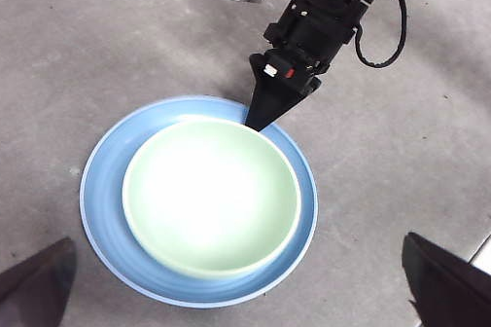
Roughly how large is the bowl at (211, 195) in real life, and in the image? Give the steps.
Actual span ≈ 13.3 cm
Edge pixels: (191, 120), (230, 276)
Apparent span = sqrt((230 - 191)^2 + (276 - 120)^2) = 161 px
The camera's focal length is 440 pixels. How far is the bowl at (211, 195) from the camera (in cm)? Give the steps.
Distance from the camera = focal length * actual span / apparent span = 440 * 13.3 / 161 = 36.3 cm
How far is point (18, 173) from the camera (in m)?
0.39
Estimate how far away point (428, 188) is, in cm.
45.0
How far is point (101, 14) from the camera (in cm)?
52.1
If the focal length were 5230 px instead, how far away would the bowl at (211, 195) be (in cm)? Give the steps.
Distance from the camera = focal length * actual span / apparent span = 5230 * 13.3 / 161 = 432.0 cm
